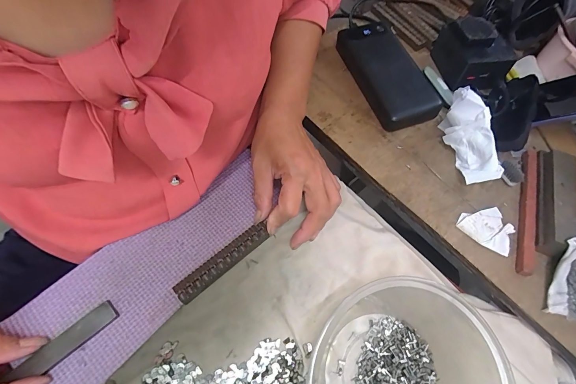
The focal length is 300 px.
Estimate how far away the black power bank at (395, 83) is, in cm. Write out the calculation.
Opposite edges: (359, 26), (418, 124)
True span ≈ 14.2 cm
Apparent span = √((418 - 359)² + (124 - 26)²) = 114 px
Depth = focal length × true span / apparent span = 300 × 14.2 / 114 = 37.4 cm
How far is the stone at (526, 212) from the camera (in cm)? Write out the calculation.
Opposite edges: (532, 149), (524, 276)
True span ≈ 13.4 cm
Apparent span = √((532 - 524)² + (276 - 149)²) = 127 px
Depth = focal length × true span / apparent span = 300 × 13.4 / 127 = 31.7 cm
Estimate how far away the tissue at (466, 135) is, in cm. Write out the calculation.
Opposite edges: (457, 89), (478, 182)
True span ≈ 10.4 cm
Apparent span = √((478 - 457)² + (182 - 89)²) = 95 px
Depth = focal length × true span / apparent span = 300 × 10.4 / 95 = 32.8 cm
